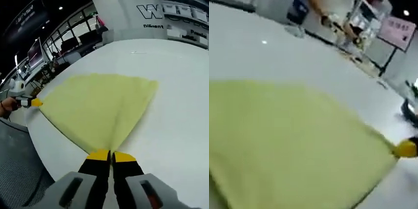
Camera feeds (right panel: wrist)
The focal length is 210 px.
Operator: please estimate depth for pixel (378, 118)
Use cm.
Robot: 57.7 cm
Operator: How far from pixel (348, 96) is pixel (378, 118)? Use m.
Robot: 0.109 m
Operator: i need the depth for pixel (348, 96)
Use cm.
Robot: 57.2 cm
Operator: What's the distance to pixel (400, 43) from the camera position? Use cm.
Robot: 208.7 cm
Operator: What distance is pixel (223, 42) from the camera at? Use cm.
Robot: 40.5 cm
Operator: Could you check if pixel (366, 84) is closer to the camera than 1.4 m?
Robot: Yes
